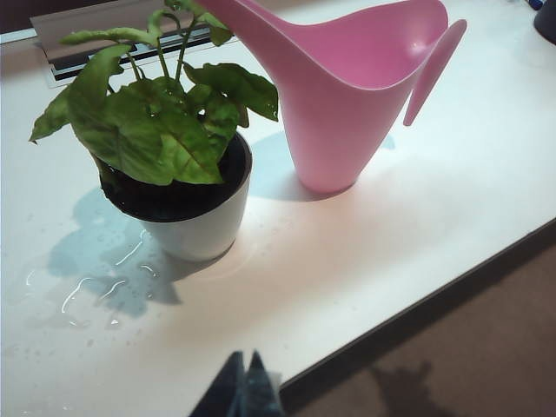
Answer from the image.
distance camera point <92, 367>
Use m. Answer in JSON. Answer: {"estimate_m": 0.388}
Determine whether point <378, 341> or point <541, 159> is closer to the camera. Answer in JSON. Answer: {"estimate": "point <541, 159>"}
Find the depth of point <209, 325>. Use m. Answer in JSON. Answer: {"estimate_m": 0.420}
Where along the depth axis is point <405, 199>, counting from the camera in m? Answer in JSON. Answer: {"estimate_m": 0.538}
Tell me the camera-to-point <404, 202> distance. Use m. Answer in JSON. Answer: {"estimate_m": 0.534}
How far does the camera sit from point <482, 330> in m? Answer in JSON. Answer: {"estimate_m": 0.860}
